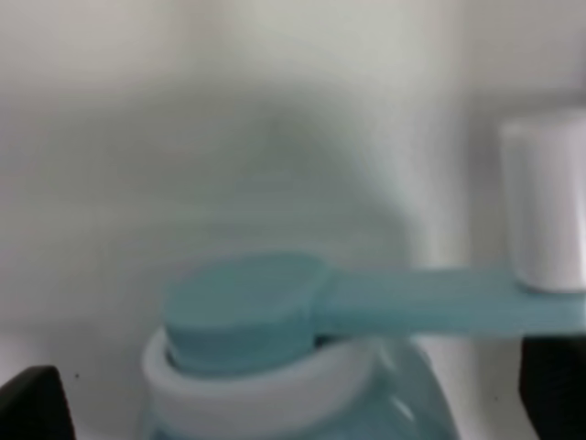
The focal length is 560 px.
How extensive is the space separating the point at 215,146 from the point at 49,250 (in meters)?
0.046

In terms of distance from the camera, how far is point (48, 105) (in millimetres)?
122

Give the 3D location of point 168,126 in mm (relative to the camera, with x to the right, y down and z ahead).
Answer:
(-28, -20, 125)

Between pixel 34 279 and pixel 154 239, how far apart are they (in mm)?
30

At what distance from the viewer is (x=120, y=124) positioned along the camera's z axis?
4.90 inches

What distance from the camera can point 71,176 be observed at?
0.127 metres

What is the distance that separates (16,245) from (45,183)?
1.6cm

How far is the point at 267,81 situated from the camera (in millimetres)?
123

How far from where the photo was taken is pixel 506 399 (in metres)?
0.137

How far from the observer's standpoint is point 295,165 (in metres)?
0.127

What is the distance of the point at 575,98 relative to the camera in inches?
4.87

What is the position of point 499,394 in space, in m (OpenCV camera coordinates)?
(0.050, 0.043, 0.137)

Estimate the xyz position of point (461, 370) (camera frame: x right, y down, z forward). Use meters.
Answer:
(0.041, 0.037, 0.136)

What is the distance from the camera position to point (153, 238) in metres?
0.130

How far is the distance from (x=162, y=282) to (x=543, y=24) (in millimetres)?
102

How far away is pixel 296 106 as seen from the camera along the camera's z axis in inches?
4.90

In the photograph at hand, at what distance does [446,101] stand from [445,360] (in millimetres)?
62
